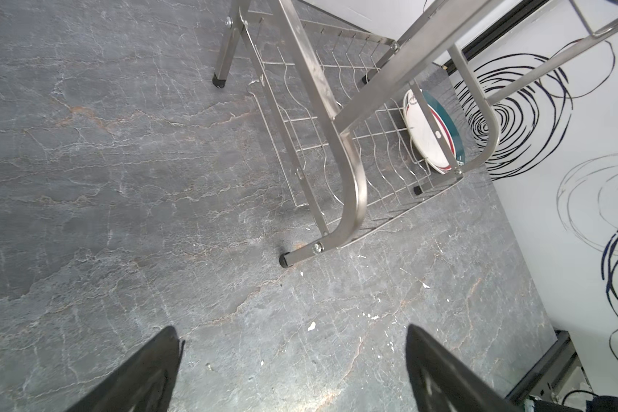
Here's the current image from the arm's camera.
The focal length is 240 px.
<question>In this image, is the dish rack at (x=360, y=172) less than 0.2 metres from the tips of the fingers? (Y/N)</question>
<answer>Y.</answer>
